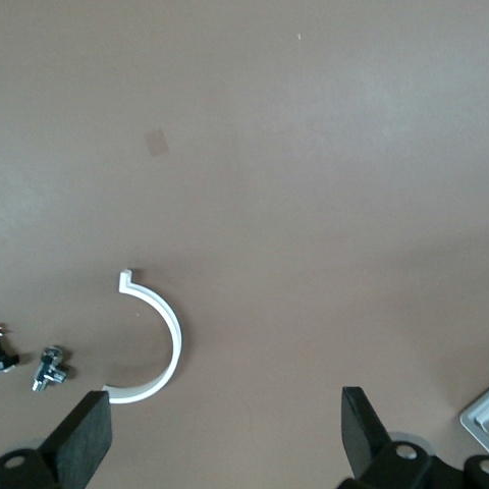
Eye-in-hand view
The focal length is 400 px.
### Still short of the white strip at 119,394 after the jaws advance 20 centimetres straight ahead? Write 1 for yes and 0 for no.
1

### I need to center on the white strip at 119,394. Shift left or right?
left

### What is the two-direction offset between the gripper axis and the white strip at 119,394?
left: 16.9 centimetres, then down: 16.5 centimetres

